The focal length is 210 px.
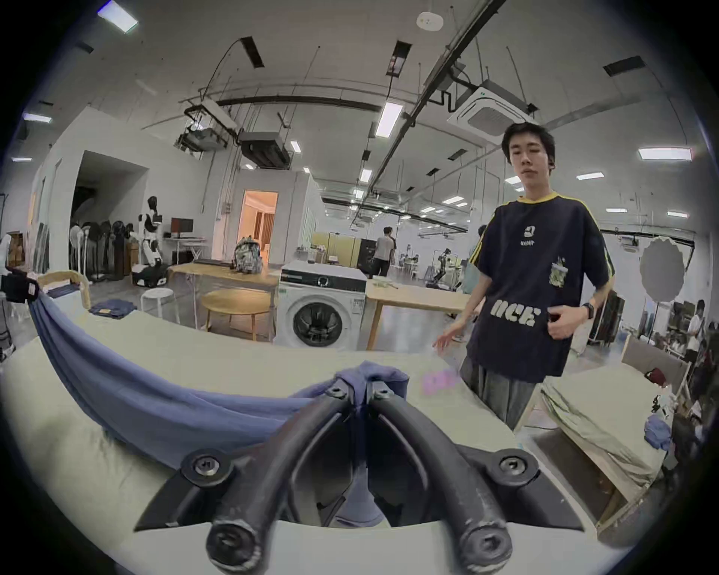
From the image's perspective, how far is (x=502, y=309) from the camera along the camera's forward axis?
1.972 ft

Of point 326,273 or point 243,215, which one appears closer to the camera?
point 326,273

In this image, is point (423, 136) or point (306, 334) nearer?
point (306, 334)

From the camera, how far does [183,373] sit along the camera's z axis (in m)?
0.529

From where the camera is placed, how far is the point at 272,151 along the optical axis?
4.298 meters

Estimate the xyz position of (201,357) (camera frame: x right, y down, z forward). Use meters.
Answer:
(-0.610, 0.271, 0.649)

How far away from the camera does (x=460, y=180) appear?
20.615 ft

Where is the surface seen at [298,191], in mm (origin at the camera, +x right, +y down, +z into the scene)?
(-1785, -2811, 5660)

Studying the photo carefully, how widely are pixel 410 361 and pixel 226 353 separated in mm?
814

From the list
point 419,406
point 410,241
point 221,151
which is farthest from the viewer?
point 410,241

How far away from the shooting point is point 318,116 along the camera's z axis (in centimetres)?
500.5

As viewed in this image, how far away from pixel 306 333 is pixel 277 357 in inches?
26.71

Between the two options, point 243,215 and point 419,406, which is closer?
point 419,406

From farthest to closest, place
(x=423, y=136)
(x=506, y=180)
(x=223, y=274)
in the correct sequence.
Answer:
(x=423, y=136)
(x=506, y=180)
(x=223, y=274)

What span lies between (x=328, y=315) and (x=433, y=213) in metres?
7.539

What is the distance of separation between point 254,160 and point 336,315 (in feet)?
18.075

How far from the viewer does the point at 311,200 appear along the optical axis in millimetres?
6616

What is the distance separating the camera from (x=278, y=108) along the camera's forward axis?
4539mm

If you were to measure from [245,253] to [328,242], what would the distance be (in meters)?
6.158

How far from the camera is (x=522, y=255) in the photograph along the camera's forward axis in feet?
1.851

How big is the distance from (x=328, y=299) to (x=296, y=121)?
6.807 m

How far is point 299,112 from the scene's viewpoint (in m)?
4.779

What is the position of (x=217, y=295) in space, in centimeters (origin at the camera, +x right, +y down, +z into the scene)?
(-132.9, 7.4, 170.5)
